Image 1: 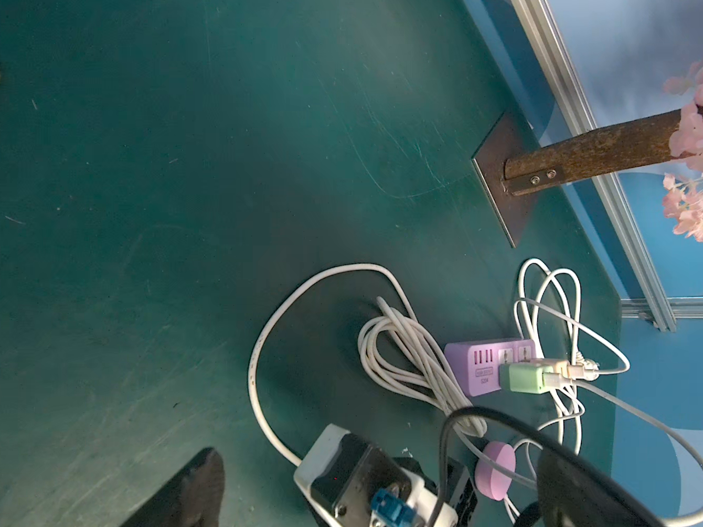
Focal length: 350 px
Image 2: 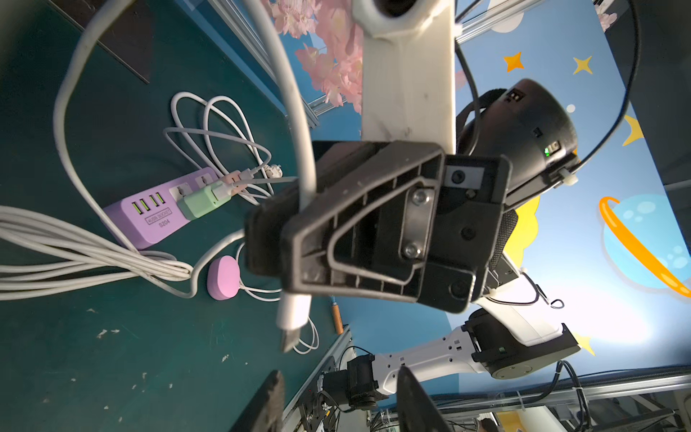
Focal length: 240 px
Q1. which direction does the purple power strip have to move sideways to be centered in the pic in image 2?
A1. Right.

